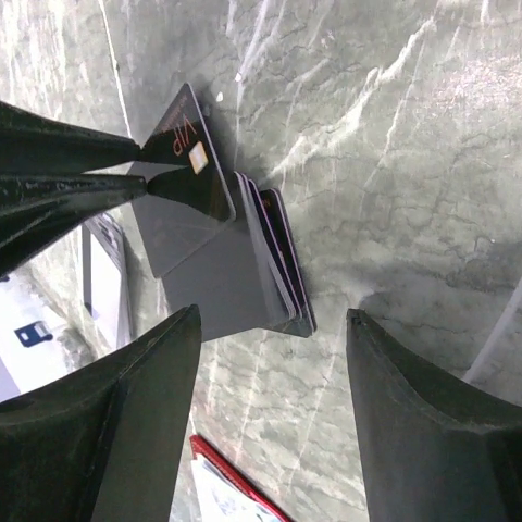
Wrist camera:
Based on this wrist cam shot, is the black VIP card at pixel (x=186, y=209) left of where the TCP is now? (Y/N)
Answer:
Y
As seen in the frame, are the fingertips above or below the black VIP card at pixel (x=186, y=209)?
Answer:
Below
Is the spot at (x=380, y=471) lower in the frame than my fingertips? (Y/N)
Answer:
Y
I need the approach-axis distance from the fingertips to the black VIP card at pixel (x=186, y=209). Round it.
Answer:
Around 6 cm
